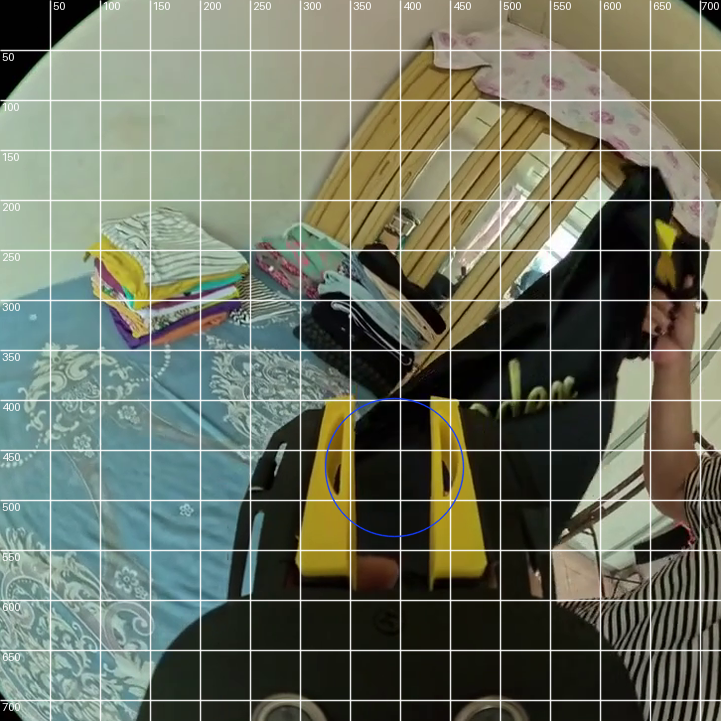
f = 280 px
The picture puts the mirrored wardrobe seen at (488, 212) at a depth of 154cm.
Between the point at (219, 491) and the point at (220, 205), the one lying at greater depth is the point at (220, 205).
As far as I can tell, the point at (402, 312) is 100cm from the camera.
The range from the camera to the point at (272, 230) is 169cm.
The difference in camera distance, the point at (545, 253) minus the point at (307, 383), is 50cm.
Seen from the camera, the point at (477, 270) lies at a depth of 162cm.
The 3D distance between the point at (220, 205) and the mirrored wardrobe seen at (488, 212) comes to 150cm.
